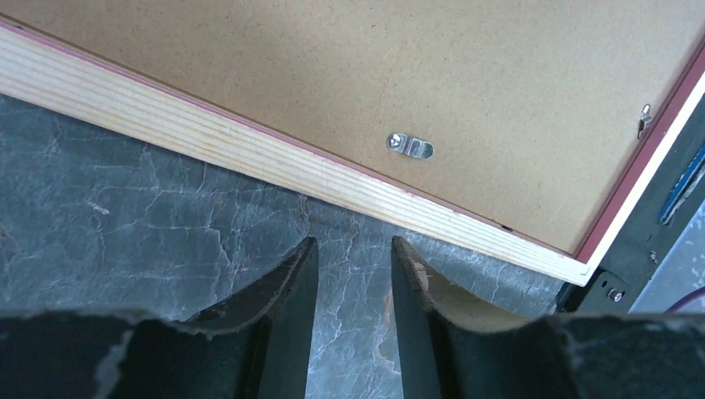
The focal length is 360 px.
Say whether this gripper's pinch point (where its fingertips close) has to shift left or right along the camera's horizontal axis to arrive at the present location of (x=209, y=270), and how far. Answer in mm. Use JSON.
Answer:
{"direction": "left", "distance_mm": 59}

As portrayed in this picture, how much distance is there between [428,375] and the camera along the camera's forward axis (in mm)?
70

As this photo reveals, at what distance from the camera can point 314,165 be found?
0.13 meters

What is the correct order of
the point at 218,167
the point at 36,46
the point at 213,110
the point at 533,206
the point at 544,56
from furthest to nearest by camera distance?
the point at 533,206, the point at 544,56, the point at 218,167, the point at 213,110, the point at 36,46

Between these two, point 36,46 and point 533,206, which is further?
point 533,206

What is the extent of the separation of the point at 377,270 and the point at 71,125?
0.14 meters

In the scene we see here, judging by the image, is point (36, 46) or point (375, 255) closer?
point (36, 46)

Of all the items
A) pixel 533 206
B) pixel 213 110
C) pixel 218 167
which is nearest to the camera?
pixel 213 110

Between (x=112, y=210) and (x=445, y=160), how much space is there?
135 millimetres

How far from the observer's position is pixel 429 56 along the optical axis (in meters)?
0.14

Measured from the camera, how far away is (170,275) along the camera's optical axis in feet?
0.46

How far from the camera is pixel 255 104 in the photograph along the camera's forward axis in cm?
12.2

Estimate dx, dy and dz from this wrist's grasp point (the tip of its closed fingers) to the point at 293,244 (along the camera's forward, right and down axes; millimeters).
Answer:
(10, -26, 1)

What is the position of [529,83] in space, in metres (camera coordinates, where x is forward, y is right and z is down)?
(0.173, 0.083, -0.057)

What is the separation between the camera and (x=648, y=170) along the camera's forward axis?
0.761ft

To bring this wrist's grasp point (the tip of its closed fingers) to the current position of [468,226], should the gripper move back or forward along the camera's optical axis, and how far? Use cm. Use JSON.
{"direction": "forward", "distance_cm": 2.6}

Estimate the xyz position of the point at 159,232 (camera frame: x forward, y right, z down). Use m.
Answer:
(0.132, -0.074, 0.012)

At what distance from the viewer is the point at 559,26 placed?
169 millimetres

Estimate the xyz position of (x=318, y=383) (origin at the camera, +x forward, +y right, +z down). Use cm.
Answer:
(19.7, -2.2, 10.1)

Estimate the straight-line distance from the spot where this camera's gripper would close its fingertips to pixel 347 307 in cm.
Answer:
5.2

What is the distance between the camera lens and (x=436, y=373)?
6.3 cm

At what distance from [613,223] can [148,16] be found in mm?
274

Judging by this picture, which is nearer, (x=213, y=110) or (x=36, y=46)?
(x=36, y=46)

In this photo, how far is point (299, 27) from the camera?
0.391 feet

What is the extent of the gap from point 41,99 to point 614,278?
365 mm

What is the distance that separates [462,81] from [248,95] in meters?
0.09

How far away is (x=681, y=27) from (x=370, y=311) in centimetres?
24.5
